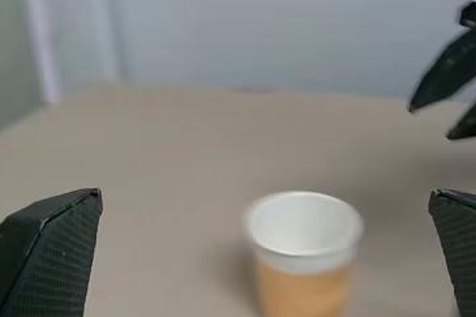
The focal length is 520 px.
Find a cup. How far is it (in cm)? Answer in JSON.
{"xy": [305, 235], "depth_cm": 36.1}
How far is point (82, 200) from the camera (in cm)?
9.5
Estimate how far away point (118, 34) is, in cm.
100.6
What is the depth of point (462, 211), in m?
0.092
